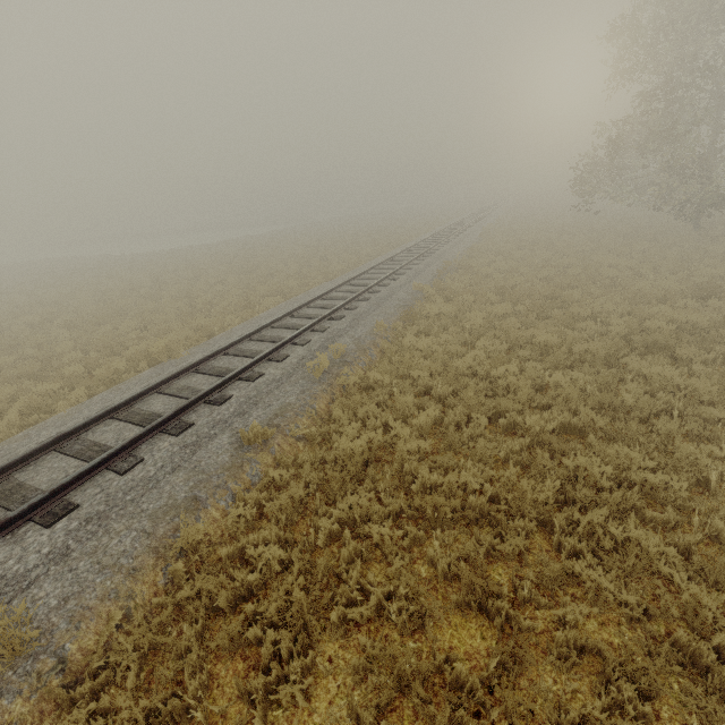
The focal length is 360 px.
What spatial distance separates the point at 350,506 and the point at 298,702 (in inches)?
95.3

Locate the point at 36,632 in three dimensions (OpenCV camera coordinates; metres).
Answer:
(-3.27, 2.71, 3.64)

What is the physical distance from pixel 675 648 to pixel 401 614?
9.04 feet

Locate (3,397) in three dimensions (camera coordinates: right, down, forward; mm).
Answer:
(-9419, 908, 9523)

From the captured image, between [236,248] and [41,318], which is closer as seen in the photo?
[41,318]

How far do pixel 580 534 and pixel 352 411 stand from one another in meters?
4.34

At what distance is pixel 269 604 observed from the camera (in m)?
4.26

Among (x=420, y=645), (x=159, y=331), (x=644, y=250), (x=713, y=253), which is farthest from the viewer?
(x=644, y=250)

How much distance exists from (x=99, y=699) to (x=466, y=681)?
3745 mm

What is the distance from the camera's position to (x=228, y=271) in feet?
76.7

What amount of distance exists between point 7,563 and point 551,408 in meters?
8.95

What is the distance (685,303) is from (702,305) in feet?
1.60

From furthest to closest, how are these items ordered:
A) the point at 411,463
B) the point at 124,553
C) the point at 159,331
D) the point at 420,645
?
the point at 159,331 → the point at 411,463 → the point at 124,553 → the point at 420,645

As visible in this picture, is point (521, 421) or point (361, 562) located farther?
point (521, 421)

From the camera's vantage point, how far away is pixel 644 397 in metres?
7.11

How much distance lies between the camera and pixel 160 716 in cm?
346

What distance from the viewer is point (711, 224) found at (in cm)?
2211

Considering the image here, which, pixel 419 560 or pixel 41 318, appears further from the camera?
pixel 41 318

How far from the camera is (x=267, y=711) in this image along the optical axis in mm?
3557

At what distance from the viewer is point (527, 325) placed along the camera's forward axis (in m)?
11.3

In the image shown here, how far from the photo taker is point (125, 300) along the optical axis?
18031 millimetres

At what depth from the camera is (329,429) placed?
7633mm
